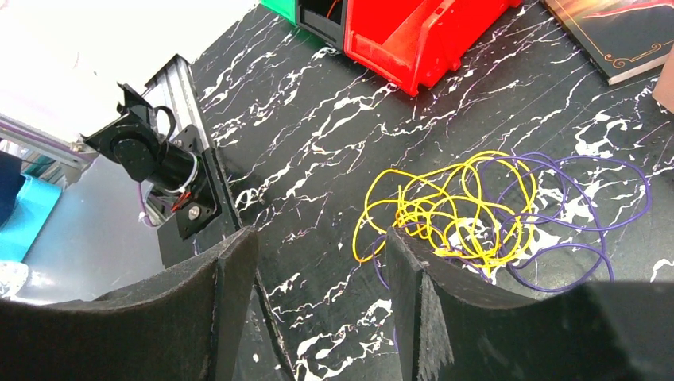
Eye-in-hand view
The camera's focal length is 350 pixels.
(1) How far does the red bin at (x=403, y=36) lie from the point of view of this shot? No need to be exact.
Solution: 408 millimetres
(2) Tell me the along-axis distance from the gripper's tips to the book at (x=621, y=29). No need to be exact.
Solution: 203 millimetres
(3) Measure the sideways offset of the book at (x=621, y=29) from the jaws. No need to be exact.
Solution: Right: 248 millimetres
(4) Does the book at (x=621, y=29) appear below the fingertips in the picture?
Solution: No
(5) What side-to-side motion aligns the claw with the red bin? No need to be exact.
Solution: Right: 90 millimetres
